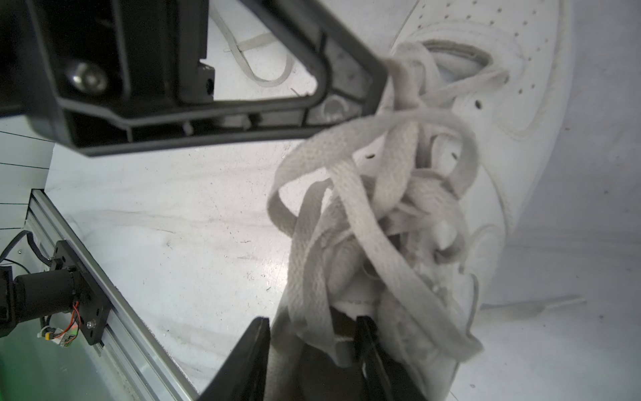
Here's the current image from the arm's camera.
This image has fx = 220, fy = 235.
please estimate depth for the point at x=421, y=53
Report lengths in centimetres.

about 9.8 cm

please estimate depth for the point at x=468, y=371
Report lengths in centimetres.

about 14.3 cm

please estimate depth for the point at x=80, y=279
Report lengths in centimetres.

about 35.9 cm

